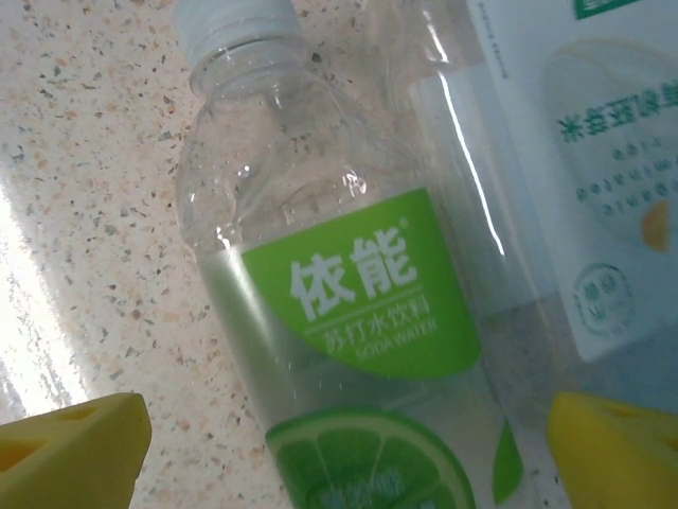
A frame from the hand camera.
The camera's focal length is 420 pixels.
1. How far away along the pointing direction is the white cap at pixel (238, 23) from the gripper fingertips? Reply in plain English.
Only counting the approach direction, the white cap at pixel (238, 23) is forward of the fingertip plane by 4.3 centimeters.
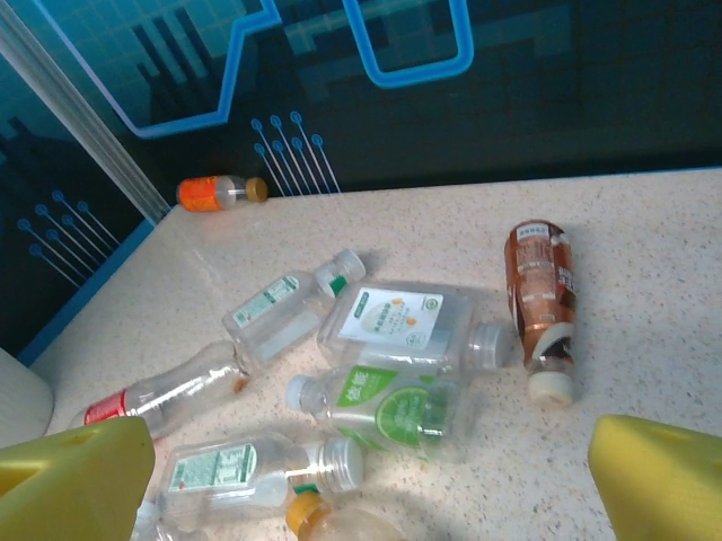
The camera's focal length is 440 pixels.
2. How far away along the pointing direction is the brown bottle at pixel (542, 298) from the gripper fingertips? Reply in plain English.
Only counting the approach direction, the brown bottle at pixel (542, 298) is forward of the fingertip plane by 25.0 centimeters.
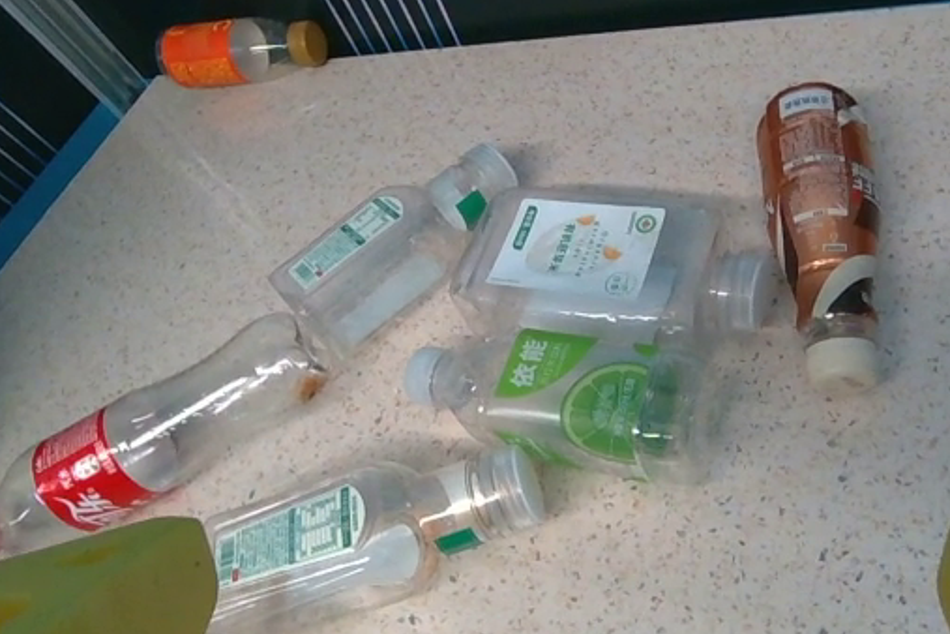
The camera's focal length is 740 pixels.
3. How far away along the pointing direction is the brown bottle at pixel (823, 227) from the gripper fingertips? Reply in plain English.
Only counting the approach direction, the brown bottle at pixel (823, 227) is forward of the fingertip plane by 26.5 centimeters.
